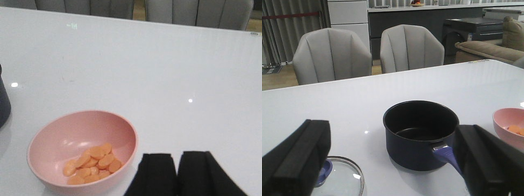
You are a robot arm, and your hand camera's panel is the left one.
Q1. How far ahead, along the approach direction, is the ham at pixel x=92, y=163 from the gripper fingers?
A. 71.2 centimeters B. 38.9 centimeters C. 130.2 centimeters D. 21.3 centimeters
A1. D

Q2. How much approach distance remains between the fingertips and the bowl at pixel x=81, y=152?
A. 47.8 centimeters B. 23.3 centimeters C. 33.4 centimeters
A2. B

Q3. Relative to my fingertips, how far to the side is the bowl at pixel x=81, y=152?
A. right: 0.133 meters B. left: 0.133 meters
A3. B

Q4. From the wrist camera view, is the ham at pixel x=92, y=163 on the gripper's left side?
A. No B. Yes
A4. B

